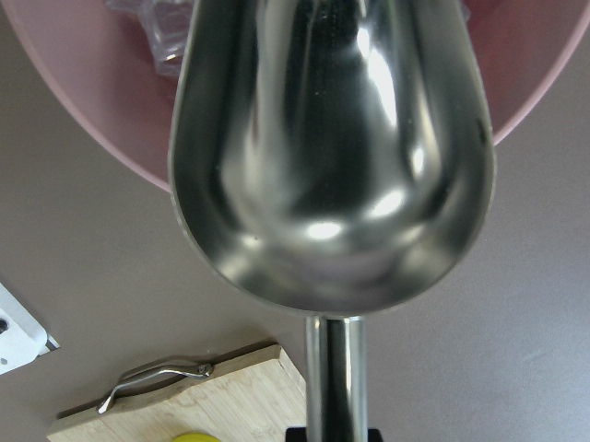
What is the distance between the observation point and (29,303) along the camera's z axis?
1.086 feet

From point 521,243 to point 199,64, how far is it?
0.246 metres

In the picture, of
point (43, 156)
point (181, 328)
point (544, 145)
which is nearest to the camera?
point (544, 145)

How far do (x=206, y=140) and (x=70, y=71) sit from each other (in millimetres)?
79

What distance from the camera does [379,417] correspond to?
368mm

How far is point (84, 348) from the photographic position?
34.9 cm

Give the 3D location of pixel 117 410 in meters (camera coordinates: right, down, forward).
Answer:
(-0.151, 0.162, 0.361)

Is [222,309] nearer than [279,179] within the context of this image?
No

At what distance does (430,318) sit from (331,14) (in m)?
0.257

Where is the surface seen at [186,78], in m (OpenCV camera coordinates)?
(-0.033, -0.043, 0.129)

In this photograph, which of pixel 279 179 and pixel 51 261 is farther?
pixel 51 261

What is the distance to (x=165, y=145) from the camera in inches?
7.26

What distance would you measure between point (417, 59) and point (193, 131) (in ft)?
0.221

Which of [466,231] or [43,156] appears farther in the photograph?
[43,156]

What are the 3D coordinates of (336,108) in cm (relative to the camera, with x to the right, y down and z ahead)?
(1.1, -3.0, 11.6)

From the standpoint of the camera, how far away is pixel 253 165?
0.120 meters

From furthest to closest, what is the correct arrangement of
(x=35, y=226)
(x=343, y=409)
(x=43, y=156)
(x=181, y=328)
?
(x=181, y=328) → (x=35, y=226) → (x=43, y=156) → (x=343, y=409)

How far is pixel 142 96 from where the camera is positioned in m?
0.190

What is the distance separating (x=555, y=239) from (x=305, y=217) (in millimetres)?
234

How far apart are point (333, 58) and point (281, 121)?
22mm

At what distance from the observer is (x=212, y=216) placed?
125 mm

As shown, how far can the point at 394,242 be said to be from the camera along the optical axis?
0.121 m

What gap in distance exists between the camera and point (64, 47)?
0.532 feet
